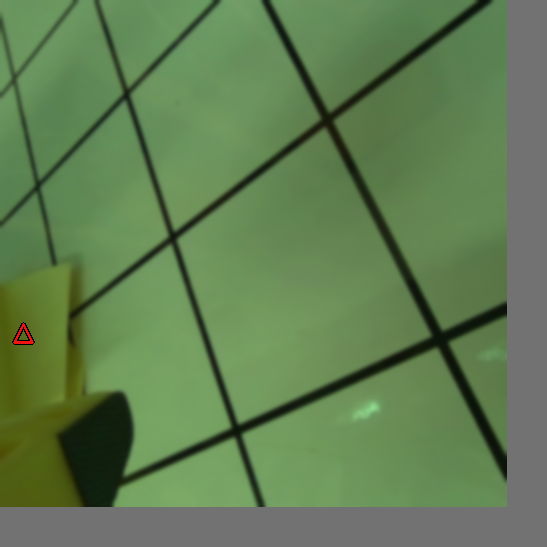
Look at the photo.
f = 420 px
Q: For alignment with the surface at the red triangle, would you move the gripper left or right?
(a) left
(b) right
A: (a) left
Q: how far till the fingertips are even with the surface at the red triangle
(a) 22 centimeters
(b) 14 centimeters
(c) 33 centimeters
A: (b) 14 centimeters
